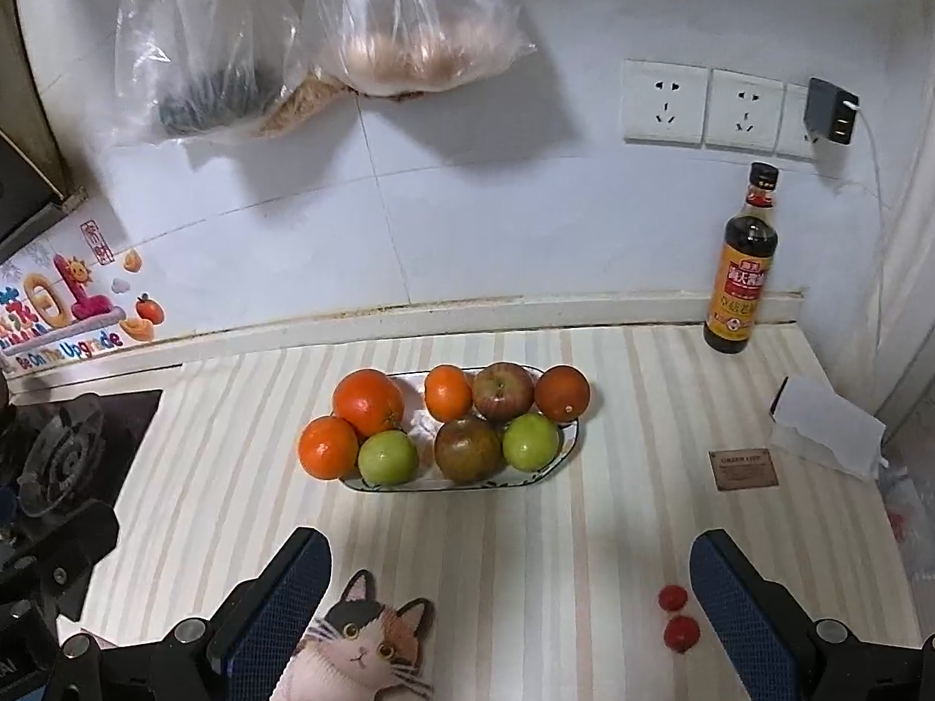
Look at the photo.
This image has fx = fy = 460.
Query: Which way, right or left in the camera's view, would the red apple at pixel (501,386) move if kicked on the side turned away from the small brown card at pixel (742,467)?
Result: right
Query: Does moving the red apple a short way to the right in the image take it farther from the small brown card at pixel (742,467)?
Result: no
